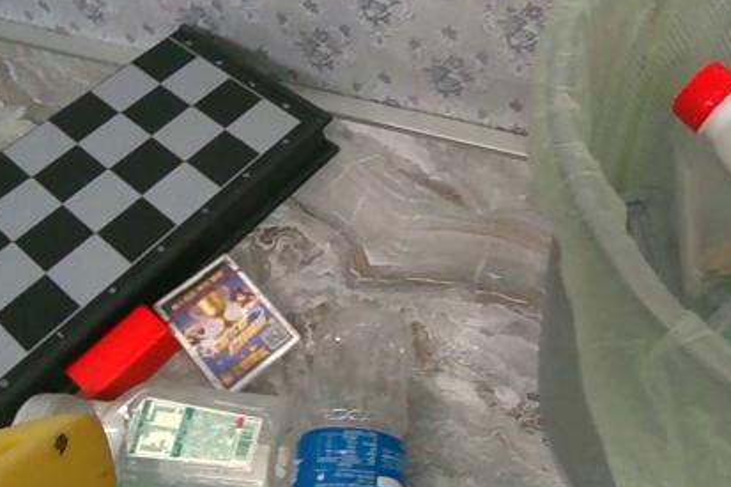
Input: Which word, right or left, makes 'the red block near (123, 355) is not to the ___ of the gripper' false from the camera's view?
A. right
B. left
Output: B
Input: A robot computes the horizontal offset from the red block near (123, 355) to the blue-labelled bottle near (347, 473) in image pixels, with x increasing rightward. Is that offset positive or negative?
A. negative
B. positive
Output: B
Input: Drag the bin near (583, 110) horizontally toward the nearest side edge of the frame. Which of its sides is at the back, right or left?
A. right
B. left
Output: B
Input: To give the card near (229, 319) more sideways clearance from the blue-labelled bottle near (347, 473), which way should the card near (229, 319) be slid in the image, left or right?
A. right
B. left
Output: B
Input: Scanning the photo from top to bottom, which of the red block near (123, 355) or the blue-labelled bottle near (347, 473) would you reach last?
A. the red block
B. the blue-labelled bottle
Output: B
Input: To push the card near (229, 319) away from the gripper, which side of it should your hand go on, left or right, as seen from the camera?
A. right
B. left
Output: A
